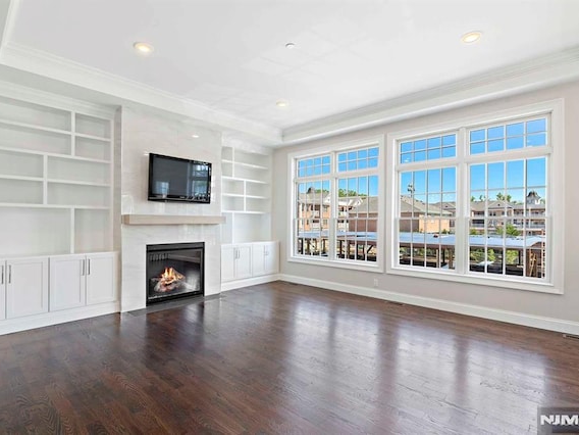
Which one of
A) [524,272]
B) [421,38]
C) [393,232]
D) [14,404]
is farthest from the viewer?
[393,232]

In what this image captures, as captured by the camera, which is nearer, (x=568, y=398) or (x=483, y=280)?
(x=568, y=398)

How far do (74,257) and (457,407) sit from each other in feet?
14.7

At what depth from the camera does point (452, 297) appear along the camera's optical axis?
4.99 meters

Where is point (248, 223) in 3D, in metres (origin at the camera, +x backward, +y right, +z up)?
(-7.44, -0.94, -0.13)

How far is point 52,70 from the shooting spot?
3699 millimetres

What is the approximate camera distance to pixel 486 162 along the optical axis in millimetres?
4798

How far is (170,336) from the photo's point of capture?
12.3 ft

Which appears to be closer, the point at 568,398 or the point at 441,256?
the point at 568,398

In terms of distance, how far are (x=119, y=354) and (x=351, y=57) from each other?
4015 millimetres

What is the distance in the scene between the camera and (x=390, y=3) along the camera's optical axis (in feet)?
9.37

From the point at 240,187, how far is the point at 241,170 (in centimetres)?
39

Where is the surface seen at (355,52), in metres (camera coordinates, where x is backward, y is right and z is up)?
(-3.69, 0.72, 1.82)

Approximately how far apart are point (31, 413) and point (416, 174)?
5503 millimetres

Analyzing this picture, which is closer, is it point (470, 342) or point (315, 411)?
point (315, 411)

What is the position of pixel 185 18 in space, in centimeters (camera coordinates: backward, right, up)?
(-301, -97, 183)

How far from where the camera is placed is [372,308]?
5.05 metres

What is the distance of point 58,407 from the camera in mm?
2294

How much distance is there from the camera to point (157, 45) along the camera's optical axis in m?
3.45

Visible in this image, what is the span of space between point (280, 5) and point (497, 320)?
4.61 metres

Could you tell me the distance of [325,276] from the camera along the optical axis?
257 inches

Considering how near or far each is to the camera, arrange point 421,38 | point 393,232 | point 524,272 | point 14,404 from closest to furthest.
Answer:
point 14,404, point 421,38, point 524,272, point 393,232

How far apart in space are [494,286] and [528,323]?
553mm
